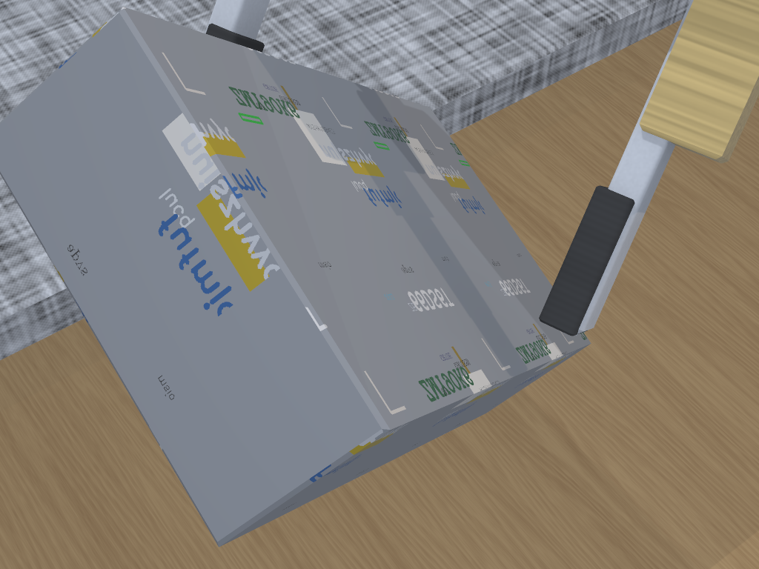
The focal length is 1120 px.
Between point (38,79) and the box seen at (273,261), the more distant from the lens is point (38,79).
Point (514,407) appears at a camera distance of 1214 mm.
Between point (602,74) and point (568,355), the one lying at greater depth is point (602,74).
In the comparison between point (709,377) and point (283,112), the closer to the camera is point (283,112).
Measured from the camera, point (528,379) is 295 mm away.
